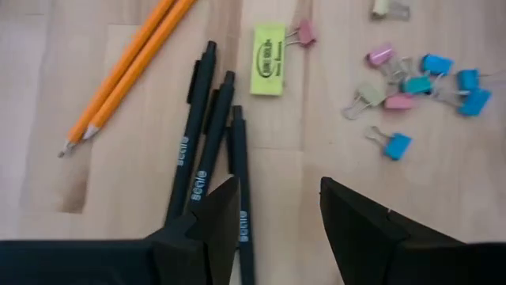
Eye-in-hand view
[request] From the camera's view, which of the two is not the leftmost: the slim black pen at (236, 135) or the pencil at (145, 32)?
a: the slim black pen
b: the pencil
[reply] a
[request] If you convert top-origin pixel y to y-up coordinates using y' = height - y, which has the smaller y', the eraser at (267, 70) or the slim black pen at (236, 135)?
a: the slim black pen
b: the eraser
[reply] a
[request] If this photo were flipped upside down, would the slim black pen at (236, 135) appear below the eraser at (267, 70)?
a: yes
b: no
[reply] b
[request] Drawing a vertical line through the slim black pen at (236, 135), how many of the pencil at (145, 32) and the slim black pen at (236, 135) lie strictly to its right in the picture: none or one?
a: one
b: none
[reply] b
